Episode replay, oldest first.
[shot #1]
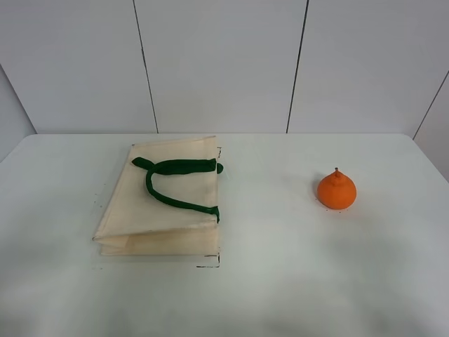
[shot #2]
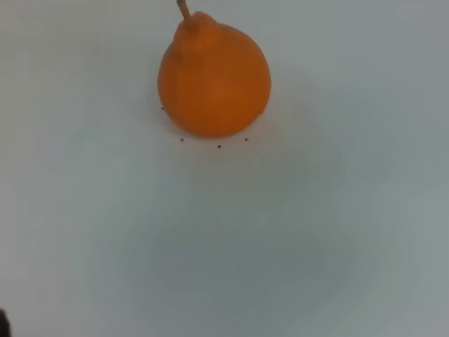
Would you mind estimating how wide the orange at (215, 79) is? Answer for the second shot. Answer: 7.6cm.
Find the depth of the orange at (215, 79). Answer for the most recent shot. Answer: 44.0cm.
